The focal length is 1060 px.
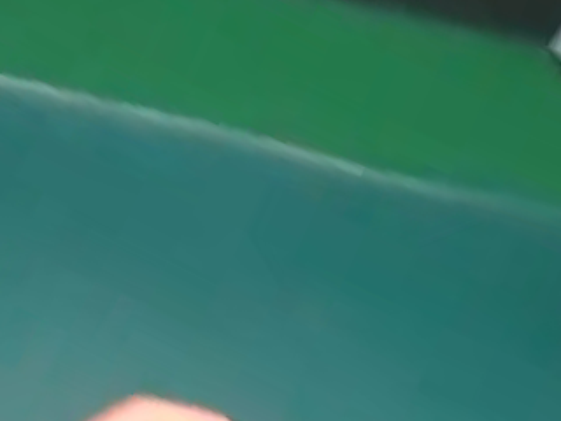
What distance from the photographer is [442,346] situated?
0.584m

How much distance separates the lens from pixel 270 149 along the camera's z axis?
57.0 cm

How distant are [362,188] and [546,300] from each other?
11.8 centimetres

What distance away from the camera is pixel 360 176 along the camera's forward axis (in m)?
0.579

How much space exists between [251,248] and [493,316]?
0.455 ft

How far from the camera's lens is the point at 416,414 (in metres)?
0.581

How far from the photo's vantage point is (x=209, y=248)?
565mm

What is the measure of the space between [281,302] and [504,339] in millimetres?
124

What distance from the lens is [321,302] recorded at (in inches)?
22.91

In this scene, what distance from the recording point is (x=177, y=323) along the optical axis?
0.560 meters

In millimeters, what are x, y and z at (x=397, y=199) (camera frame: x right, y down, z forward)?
(64, -6, 583)

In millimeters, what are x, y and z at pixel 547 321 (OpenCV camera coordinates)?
(146, 61, 574)

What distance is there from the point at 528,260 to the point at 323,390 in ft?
0.437

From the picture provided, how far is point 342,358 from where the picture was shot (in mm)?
583

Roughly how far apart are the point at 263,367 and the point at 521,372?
14.1cm

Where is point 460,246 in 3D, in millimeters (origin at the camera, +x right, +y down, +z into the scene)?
(99, 20, 583)

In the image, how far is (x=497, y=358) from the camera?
1.898 feet

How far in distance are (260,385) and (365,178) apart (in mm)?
126
